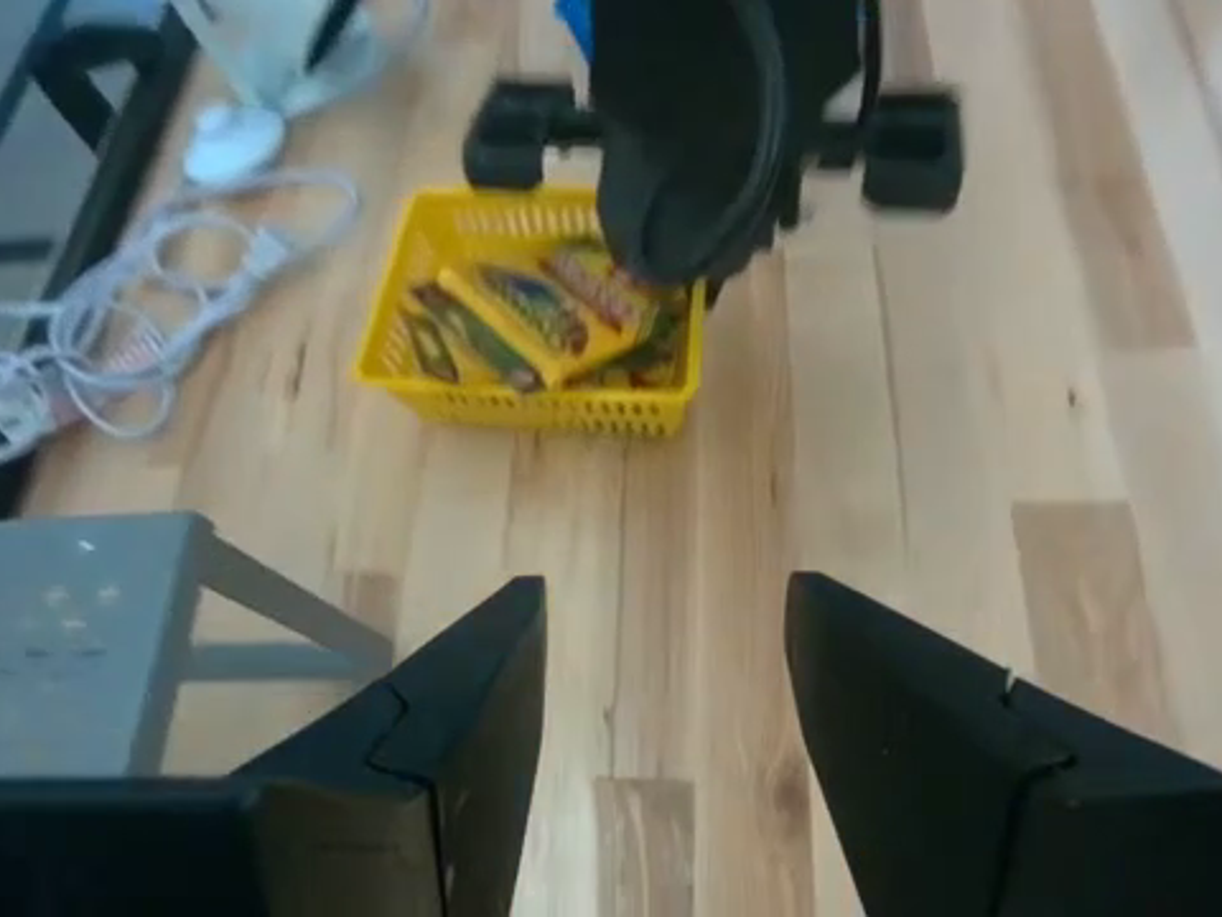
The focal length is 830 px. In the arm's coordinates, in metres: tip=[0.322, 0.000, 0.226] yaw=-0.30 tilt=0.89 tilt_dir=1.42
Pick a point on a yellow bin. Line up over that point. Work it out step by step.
Yellow bin: pixel (533, 322)
Spot straight below the gripper: (749, 826)
Offset right in the image ≈ -0.072 m
Offset up in the image ≈ 0.200 m
Image right, in the arm's axes = (cos(yaw), sin(yaw)) = (cos(-0.30), sin(-0.30)) = (0.955, -0.296)
Image up, in the arm's axes = (-sin(yaw), cos(yaw)) = (0.296, 0.955)
Move = offset right × image right + offset up × image up = -0.072 × (0.955, -0.296) + 0.200 × (0.296, 0.955) = (-0.010, 0.212) m
Target = tip + move = (0.322, 0.000) + (-0.010, 0.212) = (0.312, 0.212) m
Distance to move = √((-0.010)² + 0.212²) = 0.212 m
Lined up before moving (within 0.02 m)? 0.212 ≥ 0.02, so no
